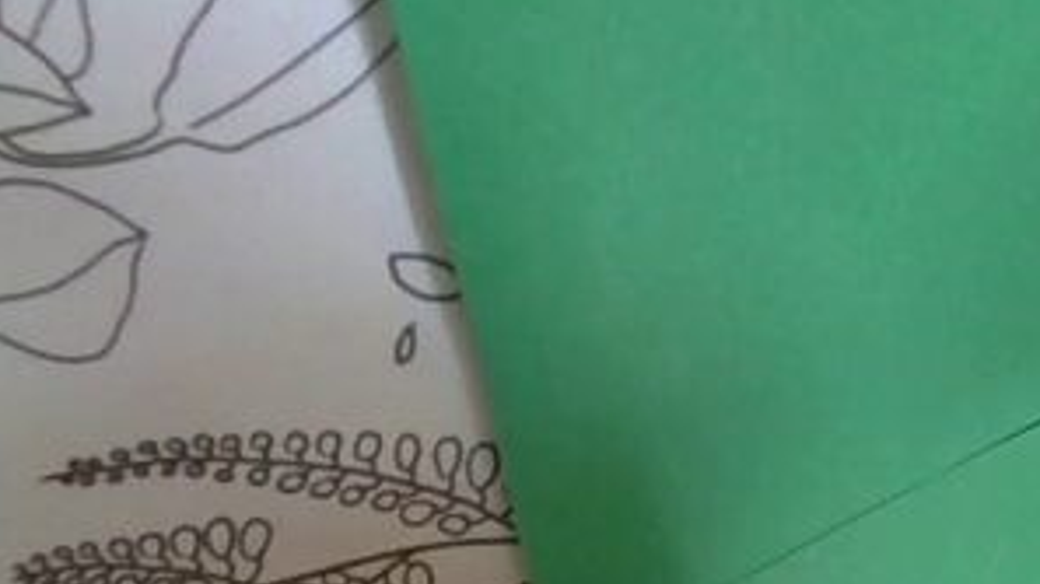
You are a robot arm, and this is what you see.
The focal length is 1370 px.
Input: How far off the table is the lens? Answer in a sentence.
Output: The lens's height over the table is 7.1 centimetres.
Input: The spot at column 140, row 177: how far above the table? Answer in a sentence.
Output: Measured up from the table, the spot at column 140, row 177 is at 0.0 centimetres.
